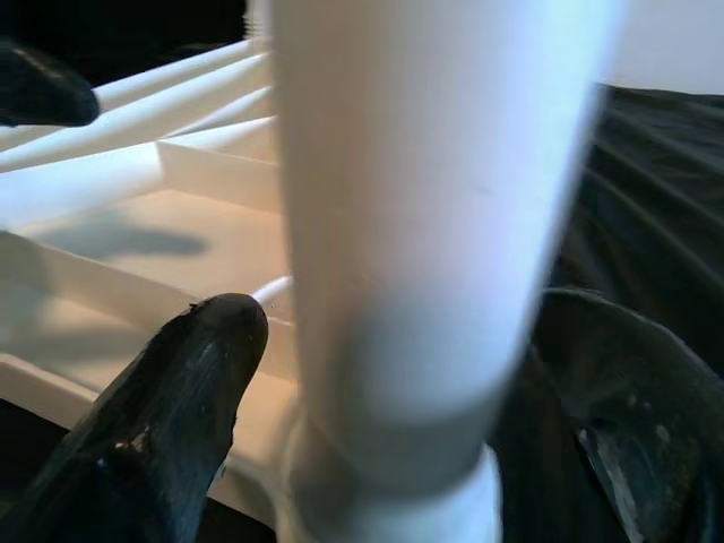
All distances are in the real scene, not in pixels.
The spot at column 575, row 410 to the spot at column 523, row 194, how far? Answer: 4.1 cm
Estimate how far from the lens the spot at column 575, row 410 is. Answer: 7.7 cm
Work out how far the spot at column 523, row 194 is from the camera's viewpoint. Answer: 6.0 cm
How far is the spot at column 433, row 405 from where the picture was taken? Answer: 7.0 cm
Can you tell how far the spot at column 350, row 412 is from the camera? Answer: 7.4 cm
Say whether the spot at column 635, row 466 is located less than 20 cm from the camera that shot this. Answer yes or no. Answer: yes
